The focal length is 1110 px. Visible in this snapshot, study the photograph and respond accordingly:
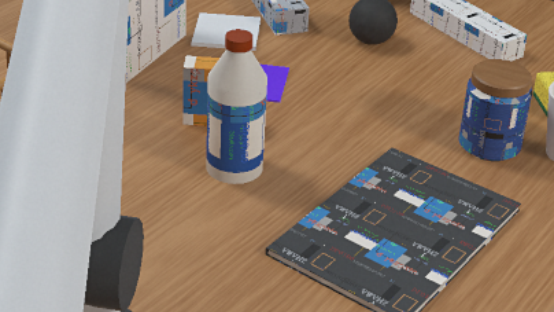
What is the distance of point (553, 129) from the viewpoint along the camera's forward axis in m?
1.303

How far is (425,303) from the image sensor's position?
1105mm

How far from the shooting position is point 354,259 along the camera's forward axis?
3.748 ft

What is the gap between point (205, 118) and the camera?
134.3 centimetres

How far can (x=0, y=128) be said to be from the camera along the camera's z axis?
1.934 feet

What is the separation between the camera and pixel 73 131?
23.01 inches

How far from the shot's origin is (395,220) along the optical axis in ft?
3.933
